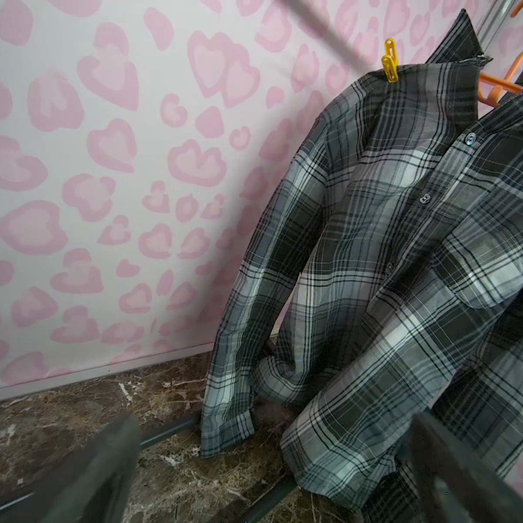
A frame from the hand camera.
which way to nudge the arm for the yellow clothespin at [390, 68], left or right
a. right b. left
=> a
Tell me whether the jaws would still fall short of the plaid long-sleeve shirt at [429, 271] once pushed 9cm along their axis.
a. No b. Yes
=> b
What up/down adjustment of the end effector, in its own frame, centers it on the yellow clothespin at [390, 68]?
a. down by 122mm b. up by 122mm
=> b
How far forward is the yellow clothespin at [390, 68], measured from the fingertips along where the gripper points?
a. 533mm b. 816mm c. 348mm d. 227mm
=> c
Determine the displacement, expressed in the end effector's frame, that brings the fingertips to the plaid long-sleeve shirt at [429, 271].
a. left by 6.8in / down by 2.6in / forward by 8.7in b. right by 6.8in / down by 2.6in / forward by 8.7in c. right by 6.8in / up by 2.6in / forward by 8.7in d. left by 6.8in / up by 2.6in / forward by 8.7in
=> b
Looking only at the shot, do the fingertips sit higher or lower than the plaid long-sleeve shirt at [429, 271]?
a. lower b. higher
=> a
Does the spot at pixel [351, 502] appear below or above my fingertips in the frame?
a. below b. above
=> a
